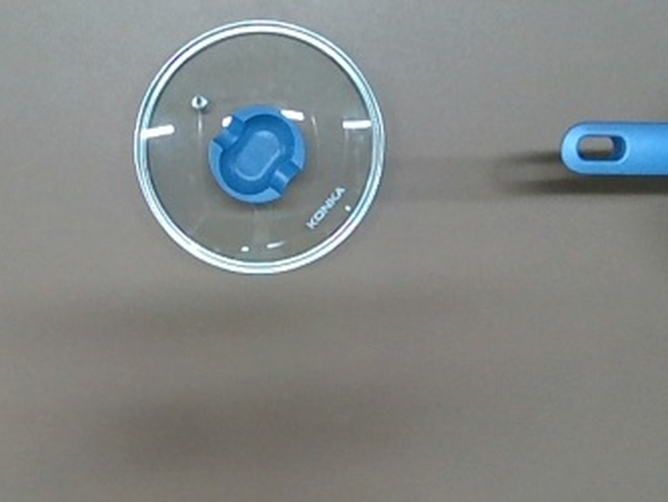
open gripper how much for the blue knob seen at (259, 153) (metres)? Return JSON.
Answer:
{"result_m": 0.05}
How far back from the lens is the blue knob seen at (259, 153) (metres)? Return JSON.
Answer:
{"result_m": 0.50}
